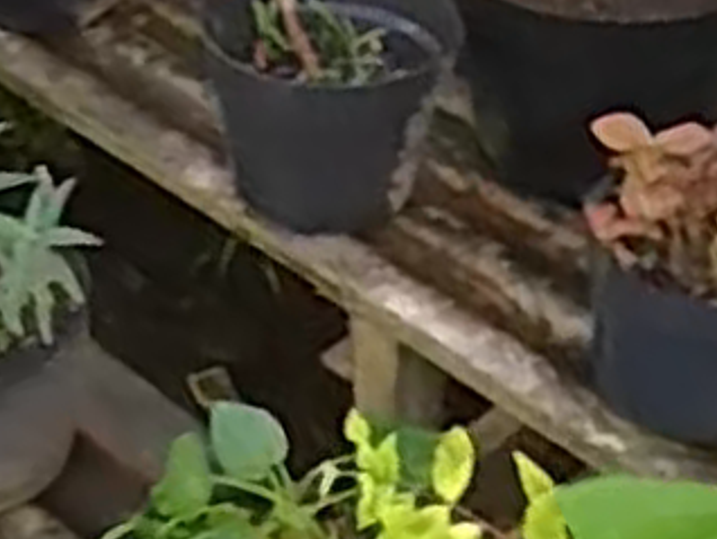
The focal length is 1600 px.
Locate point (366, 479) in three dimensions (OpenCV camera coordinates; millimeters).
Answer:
(5, 127, 968)

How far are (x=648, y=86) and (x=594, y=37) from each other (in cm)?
5.7

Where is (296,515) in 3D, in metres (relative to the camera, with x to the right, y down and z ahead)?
(-0.041, 0.163, 1.057)

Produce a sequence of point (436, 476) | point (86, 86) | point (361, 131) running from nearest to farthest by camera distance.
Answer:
point (436, 476) → point (361, 131) → point (86, 86)

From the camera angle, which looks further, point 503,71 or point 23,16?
point 23,16

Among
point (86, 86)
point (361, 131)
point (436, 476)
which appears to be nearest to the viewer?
point (436, 476)

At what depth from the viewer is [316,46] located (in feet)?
3.963

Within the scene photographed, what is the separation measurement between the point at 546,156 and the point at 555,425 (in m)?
0.269

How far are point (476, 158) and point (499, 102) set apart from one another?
10.5 centimetres

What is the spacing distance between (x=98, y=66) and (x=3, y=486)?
1.257 feet

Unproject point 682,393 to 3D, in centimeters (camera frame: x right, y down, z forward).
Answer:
(21.2, 8.2, 106.5)

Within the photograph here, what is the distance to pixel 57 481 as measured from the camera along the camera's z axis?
1.442 metres

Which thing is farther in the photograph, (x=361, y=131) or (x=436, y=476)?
(x=361, y=131)

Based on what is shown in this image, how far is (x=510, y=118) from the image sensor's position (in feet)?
4.077

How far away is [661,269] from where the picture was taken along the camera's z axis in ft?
3.408

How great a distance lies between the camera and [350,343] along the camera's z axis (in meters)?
1.239

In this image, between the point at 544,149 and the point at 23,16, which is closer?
the point at 544,149

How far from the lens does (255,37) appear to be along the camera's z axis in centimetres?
121.8

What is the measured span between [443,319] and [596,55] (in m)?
0.229

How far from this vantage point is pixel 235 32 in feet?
3.986

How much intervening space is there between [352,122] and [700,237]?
0.843 ft

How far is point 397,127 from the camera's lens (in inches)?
45.43

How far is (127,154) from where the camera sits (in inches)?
53.12
